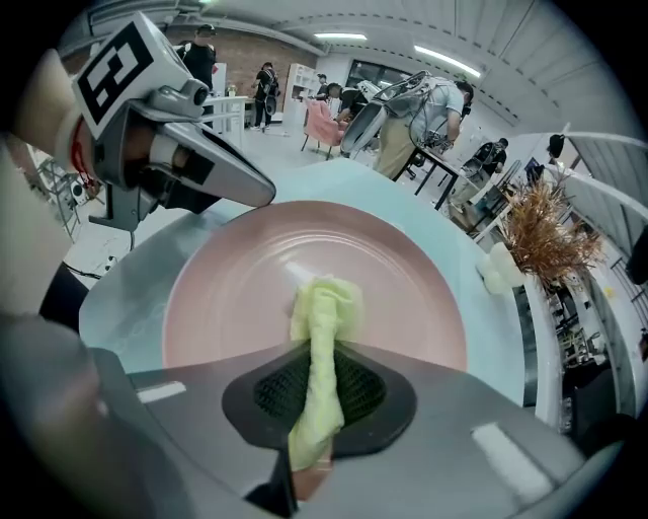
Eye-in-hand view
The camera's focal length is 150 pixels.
Q1. nearer the camera? the surface at column 441, row 345 or the surface at column 232, row 134
Tell me briefly.
A1. Closer: the surface at column 441, row 345

Q2. Where in the image can you see a pink plate?
A2. column 253, row 265

Q3. Check which of the surface at column 275, row 154 and the surface at column 211, row 322 is farther from the camera. Answer in a sentence.
A3. The surface at column 275, row 154, it's more distant.

